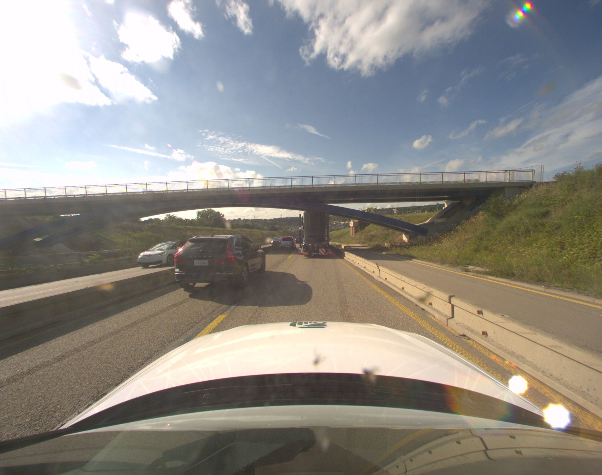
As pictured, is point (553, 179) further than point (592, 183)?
Yes

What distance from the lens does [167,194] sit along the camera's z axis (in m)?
26.5

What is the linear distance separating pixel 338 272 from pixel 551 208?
38.7 feet

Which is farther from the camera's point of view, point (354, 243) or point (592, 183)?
point (354, 243)

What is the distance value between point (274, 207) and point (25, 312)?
30.6 meters

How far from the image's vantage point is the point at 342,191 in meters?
26.8

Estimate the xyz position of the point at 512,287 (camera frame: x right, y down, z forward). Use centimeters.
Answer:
(570, 140, 618)

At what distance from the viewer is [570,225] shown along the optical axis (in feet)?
31.5

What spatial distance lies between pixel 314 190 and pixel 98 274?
19.9 m

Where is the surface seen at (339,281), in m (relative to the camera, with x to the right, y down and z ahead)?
(1.16, 1.51, 7.61)

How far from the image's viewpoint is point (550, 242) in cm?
938

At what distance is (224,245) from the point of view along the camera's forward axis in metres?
5.91

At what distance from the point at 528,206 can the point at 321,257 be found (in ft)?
41.8

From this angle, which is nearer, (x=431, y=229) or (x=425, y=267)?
(x=425, y=267)

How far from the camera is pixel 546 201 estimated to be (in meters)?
12.6

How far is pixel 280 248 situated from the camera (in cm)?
2895

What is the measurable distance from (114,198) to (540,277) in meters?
36.2

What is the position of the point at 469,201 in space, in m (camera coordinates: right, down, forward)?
(23.14, -4.78, 31.75)

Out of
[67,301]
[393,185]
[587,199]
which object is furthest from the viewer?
[393,185]

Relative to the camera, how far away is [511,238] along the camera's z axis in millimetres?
11850

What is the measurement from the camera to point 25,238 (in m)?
30.2

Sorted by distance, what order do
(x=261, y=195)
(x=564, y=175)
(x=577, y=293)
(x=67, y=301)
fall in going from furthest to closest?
(x=261, y=195) → (x=564, y=175) → (x=577, y=293) → (x=67, y=301)

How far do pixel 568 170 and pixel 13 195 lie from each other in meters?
52.5
